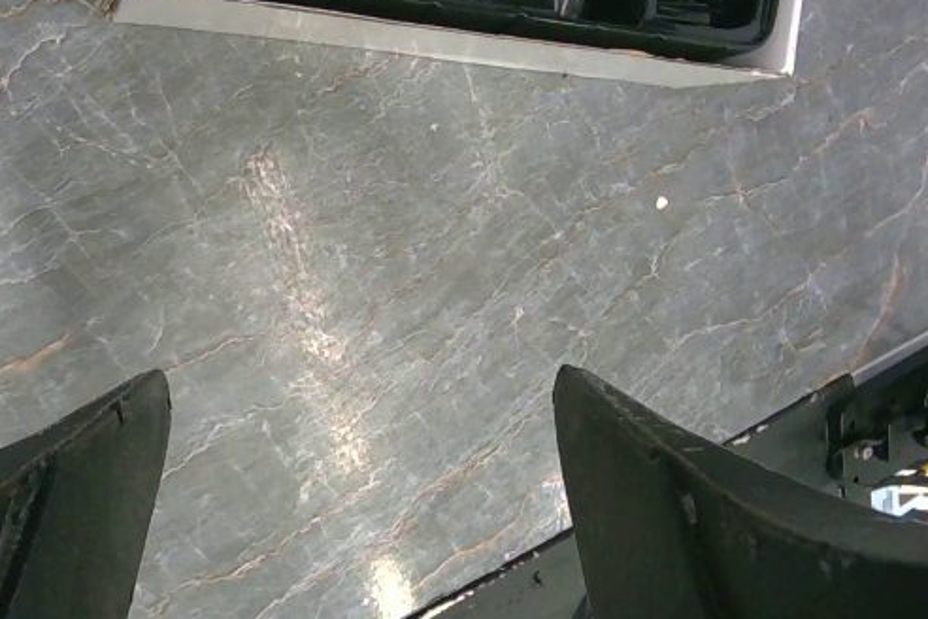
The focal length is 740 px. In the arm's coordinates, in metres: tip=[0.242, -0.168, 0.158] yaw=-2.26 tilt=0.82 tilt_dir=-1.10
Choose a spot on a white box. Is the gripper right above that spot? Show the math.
White box: at (134, 4)
Going straight down, the gripper lands at: (211, 289)
Gap right in the image ≈ -0.027 m
Gap up in the image ≈ 0.096 m
Image right, in the arm's axes = (cos(yaw), sin(yaw)) = (cos(-2.26), sin(-2.26)) = (-0.636, -0.772)
Image up, in the arm's axes = (-sin(yaw), cos(yaw)) = (0.772, -0.636)
Move = gap right · image right + gap up · image up = -0.027 · (-0.636, -0.772) + 0.096 · (0.772, -0.636) = (0.091, -0.040) m
Target = tip + move = (0.242, -0.168) + (0.091, -0.040) = (0.333, -0.208) m
Distance to move = √(0.091² + (-0.040)²) = 0.099 m
Lined up (within 0.02 m)? 0.099 ≥ 0.02, so no
